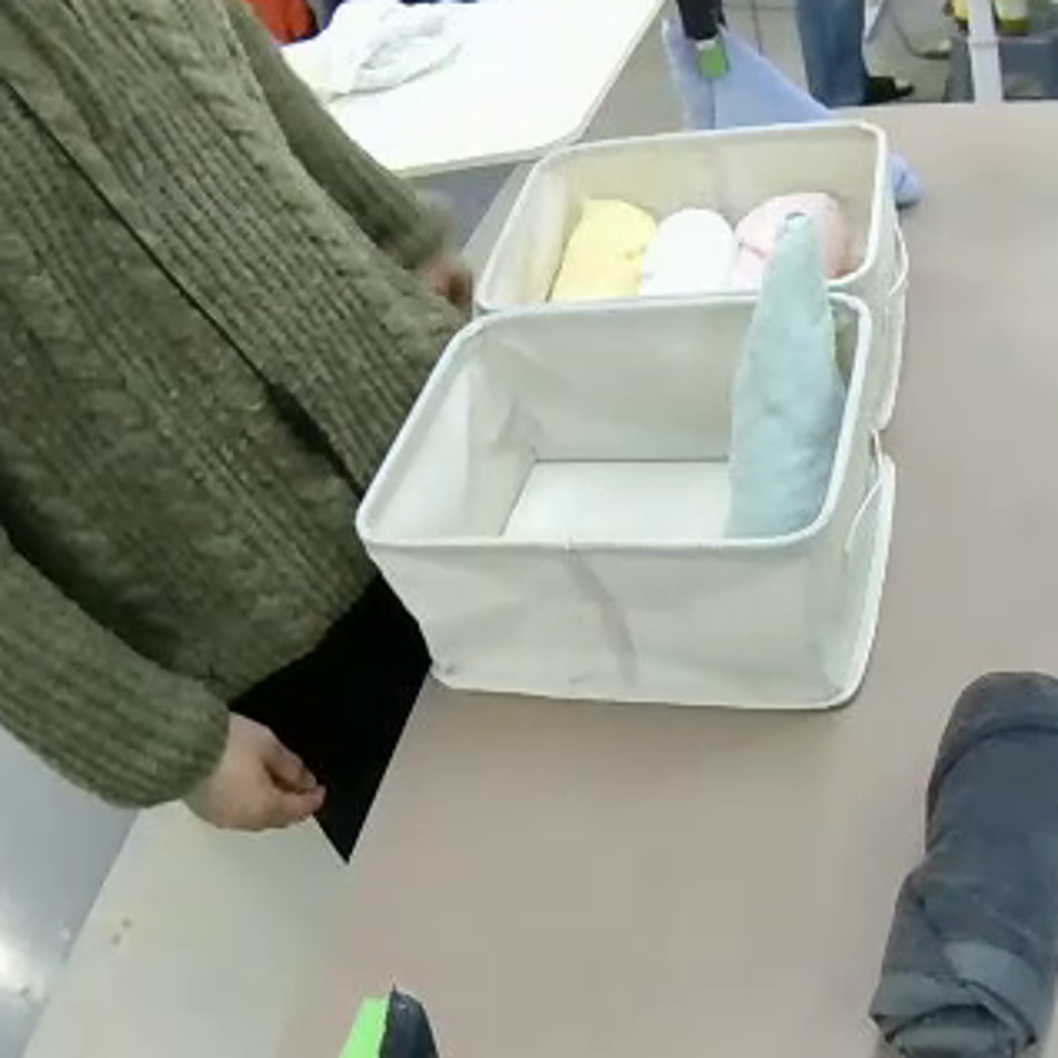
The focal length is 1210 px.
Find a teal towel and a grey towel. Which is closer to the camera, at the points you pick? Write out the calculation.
Teal towel: at (786, 394), depth ≈ 67.6 cm
Grey towel: at (963, 999), depth ≈ 49.1 cm
Compare the depths: 49.1 < 67.6
Answer: grey towel
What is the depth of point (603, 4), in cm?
156.4
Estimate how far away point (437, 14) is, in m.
1.64
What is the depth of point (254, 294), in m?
0.71
